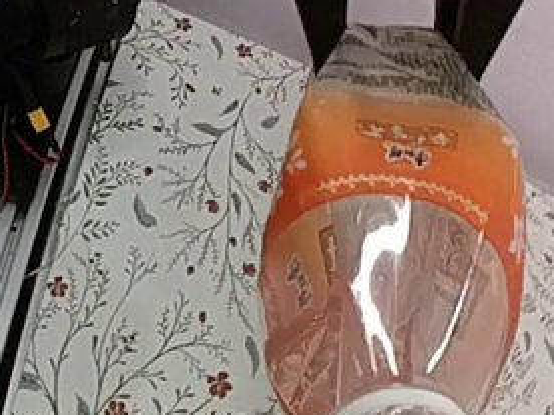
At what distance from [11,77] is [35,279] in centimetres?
14.0

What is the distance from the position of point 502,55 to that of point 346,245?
64.3 cm

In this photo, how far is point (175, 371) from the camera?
0.45 m

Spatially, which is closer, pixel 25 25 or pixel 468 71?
pixel 468 71

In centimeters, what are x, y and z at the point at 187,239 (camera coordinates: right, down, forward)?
(-6.6, 2.4, 50.4)

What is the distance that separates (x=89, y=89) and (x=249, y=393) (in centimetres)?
27.0

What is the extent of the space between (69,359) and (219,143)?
0.762ft

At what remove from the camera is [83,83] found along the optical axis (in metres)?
0.53

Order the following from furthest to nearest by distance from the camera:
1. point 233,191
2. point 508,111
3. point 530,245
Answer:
point 508,111
point 530,245
point 233,191

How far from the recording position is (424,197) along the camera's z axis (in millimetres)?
146

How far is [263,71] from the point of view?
64.5 cm

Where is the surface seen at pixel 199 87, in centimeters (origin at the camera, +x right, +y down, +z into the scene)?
(-6.6, -10.6, 59.2)

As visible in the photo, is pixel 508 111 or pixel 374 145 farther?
pixel 508 111

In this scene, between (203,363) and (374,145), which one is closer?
(374,145)

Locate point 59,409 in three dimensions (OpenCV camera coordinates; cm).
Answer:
(-13.3, 12.4, 39.2)

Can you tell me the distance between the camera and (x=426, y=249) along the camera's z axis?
14.4 centimetres

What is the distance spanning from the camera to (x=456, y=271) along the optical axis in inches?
5.64

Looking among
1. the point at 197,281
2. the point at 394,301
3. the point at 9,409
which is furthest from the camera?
the point at 197,281

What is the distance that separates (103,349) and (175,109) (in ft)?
0.73

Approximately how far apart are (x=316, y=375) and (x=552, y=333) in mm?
613

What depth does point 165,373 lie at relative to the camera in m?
0.44

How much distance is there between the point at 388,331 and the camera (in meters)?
0.14

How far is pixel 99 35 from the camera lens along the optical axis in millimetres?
410
